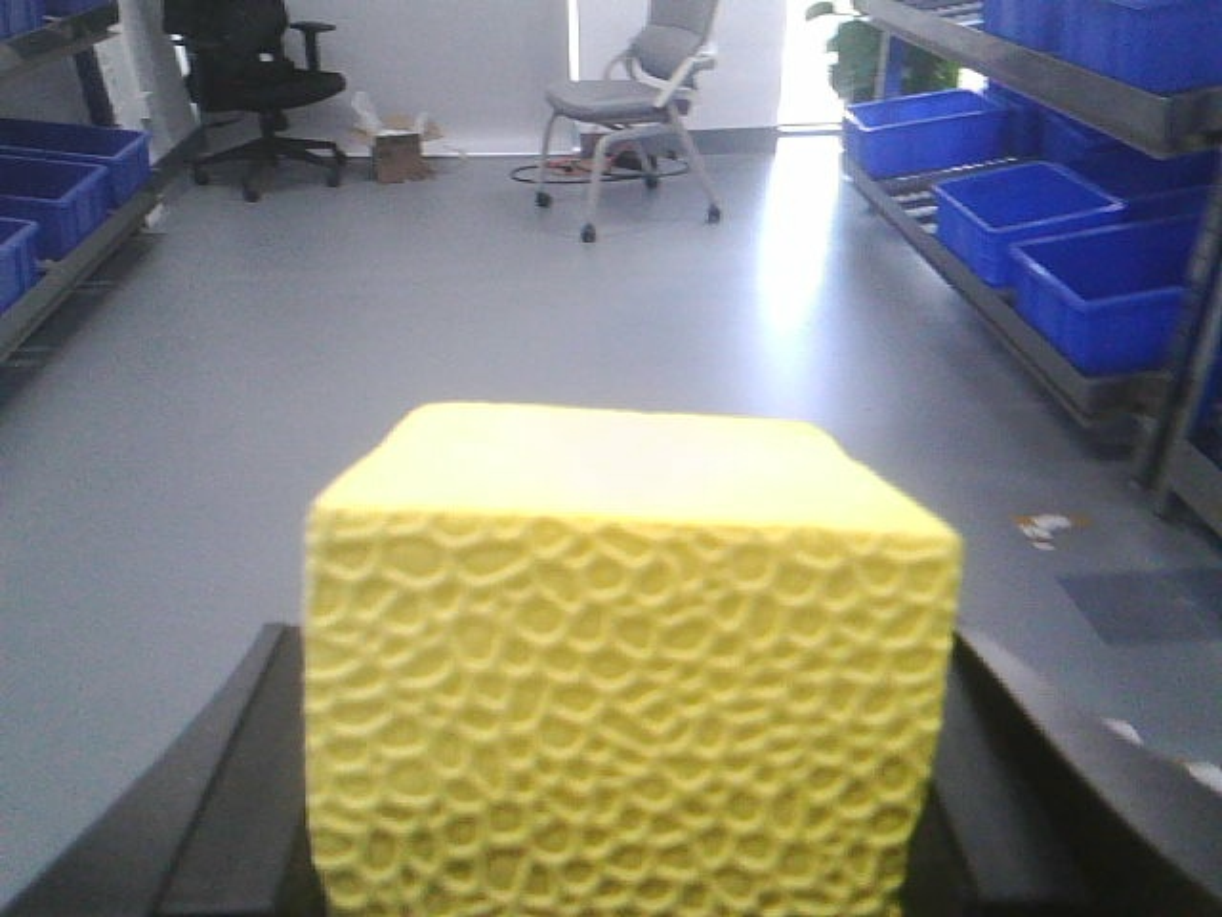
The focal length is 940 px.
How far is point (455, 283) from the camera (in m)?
3.041
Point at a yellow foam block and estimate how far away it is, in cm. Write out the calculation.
Location: (631, 652)
Endpoints: (304, 660), (949, 660)
Span in pixels = 949 - 304 = 645 px
Actual span ≈ 5.3 cm
Distance = focal length × actual span / span in pixels = 940 × 5.3 / 645 = 7.7 cm
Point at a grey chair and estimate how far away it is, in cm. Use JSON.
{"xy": [631, 98], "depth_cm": 336.2}
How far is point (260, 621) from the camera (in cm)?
167.1
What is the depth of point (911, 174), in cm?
313.2
